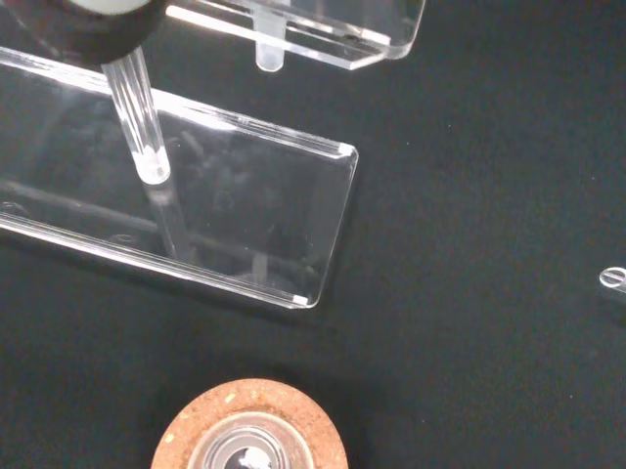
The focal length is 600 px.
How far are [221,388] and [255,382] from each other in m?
0.014

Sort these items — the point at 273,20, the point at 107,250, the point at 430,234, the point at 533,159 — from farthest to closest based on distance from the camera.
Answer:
the point at 533,159 → the point at 430,234 → the point at 107,250 → the point at 273,20

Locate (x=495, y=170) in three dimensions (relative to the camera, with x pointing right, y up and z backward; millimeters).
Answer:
(101, 37, -338)

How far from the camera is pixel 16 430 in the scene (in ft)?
0.851

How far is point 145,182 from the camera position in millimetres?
310

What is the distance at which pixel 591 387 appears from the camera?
29.3 centimetres

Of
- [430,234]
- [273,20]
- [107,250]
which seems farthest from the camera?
[430,234]

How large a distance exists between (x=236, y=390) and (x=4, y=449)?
4.05 inches

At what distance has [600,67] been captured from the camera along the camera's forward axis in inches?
14.79

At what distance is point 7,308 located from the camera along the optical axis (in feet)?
0.919

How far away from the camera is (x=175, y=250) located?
29.8 centimetres

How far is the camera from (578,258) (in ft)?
1.053

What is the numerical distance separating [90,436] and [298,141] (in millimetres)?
179

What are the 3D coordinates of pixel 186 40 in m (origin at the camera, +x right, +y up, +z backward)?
(-0.076, 0.114, -0.352)

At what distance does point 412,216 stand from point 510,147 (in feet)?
0.250

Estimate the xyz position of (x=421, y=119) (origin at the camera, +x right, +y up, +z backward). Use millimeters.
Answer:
(61, 67, -347)

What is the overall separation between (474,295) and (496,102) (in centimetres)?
12.4

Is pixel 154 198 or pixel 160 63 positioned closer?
pixel 154 198

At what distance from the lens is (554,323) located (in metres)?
0.305

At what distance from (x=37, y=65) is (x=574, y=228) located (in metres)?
0.308

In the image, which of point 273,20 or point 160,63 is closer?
point 273,20

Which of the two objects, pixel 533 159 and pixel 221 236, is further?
pixel 533 159

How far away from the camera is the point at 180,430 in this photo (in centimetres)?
24.1
